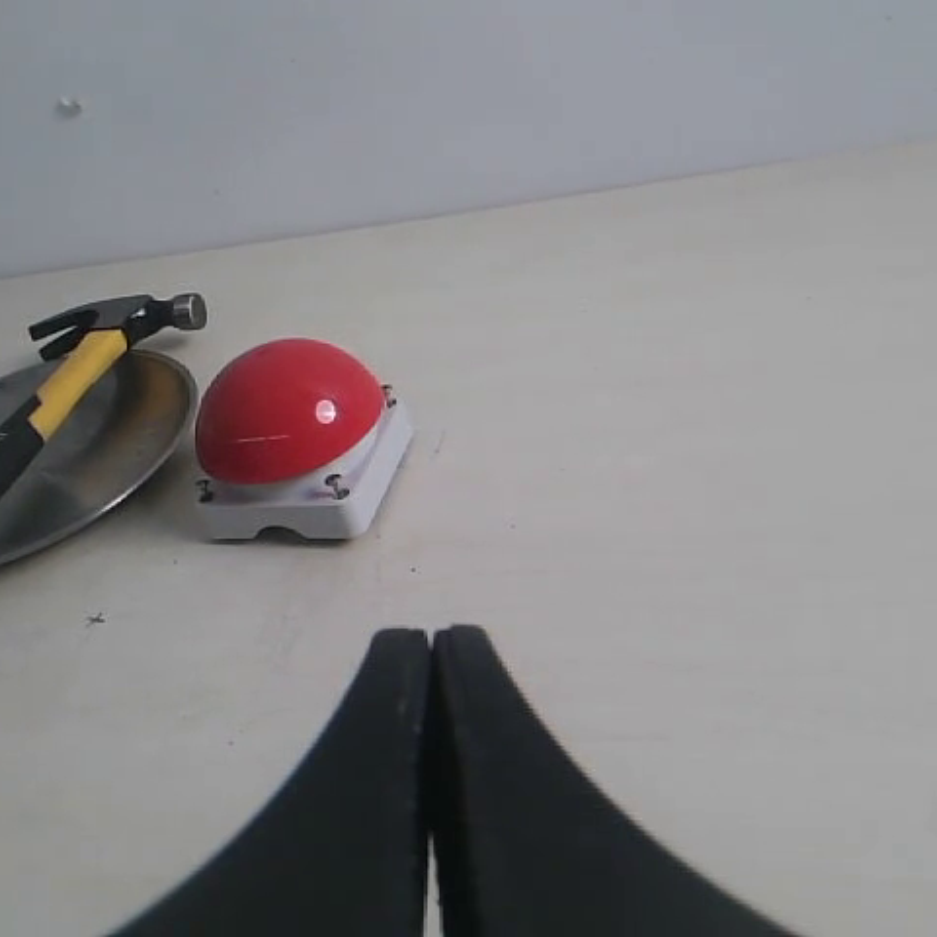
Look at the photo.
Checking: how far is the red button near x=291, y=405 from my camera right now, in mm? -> Its depth is about 435 mm.
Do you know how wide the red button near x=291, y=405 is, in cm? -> Close to 8.8 cm.
